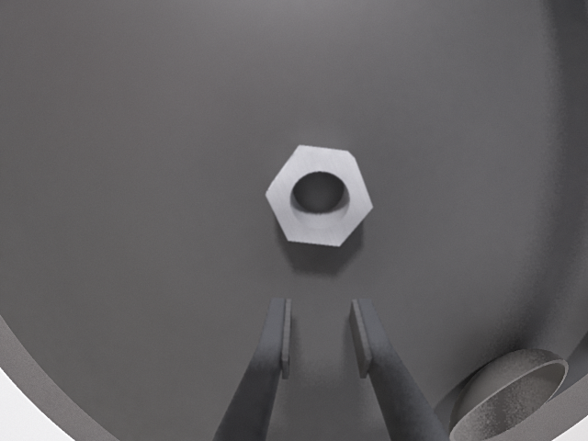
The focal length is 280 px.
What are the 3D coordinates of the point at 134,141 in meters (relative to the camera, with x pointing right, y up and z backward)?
(-0.070, 0.035, -0.107)

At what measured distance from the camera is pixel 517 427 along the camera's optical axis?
4.610ft

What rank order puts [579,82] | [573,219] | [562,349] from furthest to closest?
[562,349], [573,219], [579,82]

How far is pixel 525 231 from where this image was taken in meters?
0.112

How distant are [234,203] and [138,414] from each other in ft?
0.800

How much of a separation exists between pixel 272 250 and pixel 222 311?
0.150ft

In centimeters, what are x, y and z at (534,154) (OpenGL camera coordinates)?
(11.4, 3.1, -9.8)

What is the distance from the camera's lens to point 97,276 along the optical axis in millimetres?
135

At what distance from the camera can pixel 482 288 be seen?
0.408ft

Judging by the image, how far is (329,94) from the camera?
0.097 meters

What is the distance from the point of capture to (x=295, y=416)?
0.171 metres

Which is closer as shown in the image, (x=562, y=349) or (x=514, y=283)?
(x=514, y=283)

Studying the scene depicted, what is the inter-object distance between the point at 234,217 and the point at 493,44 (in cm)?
13.7

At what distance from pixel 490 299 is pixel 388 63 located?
13.2cm

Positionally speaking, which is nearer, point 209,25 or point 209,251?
point 209,25

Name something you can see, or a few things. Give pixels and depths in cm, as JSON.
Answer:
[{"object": "bowl", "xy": [508, 399], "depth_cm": 14.9}, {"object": "nut", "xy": [325, 221], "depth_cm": 10.4}]

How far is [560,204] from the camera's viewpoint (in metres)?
0.105

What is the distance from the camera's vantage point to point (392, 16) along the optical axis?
0.275ft
